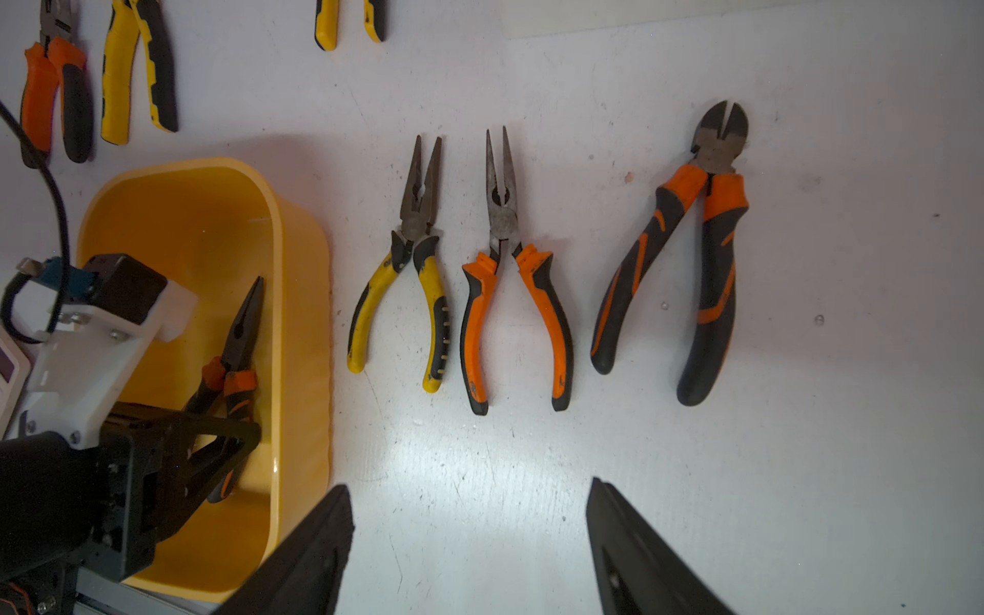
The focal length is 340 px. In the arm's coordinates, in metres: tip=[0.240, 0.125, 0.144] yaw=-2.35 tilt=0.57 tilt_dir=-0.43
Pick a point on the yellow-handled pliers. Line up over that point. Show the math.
Yellow-handled pliers: at (415, 244)
Going straight down, the gripper lands at: (525, 404)
Offset right in the picture ≈ -0.074 m
Offset up in the picture ≈ 0.100 m
Picture right, in the arm's axes = (cos(yaw), sin(yaw)) = (cos(-2.35), sin(-2.35)) = (-0.703, -0.711)
Picture up, in the arm's axes = (-sin(yaw), cos(yaw)) = (0.711, -0.703)
Move = offset right × picture right + offset up × picture up = -0.074 × (-0.703, -0.711) + 0.100 × (0.711, -0.703) = (0.123, -0.018) m
Target = tip + move = (0.240, 0.125) + (0.123, -0.018) = (0.363, 0.107) m
Distance to move = √(0.123² + (-0.018)²) = 0.124 m
Lined up to begin with (within 0.02 m)? 0.124 ≥ 0.02, so no
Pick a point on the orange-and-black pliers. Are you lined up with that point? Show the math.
Orange-and-black pliers: at (719, 146)
Going straight down, the gripper lands at: (525, 404)
Offset right in the picture ≈ 0.112 m
Offset up in the picture ≈ 0.143 m
Picture right, in the arm's axes = (cos(yaw), sin(yaw)) = (cos(-2.35), sin(-2.35)) = (-0.703, -0.711)
Picture up, in the arm's axes = (-sin(yaw), cos(yaw)) = (0.711, -0.703)
Move = offset right × picture right + offset up × picture up = 0.112 × (-0.703, -0.711) + 0.143 × (0.711, -0.703) = (0.023, -0.180) m
Target = tip + move = (0.240, 0.125) + (0.023, -0.180) = (0.263, -0.055) m
Distance to move = √(0.023² + (-0.180)²) = 0.181 m
Lined up (within 0.02 m)? 0.181 ≥ 0.02, so no
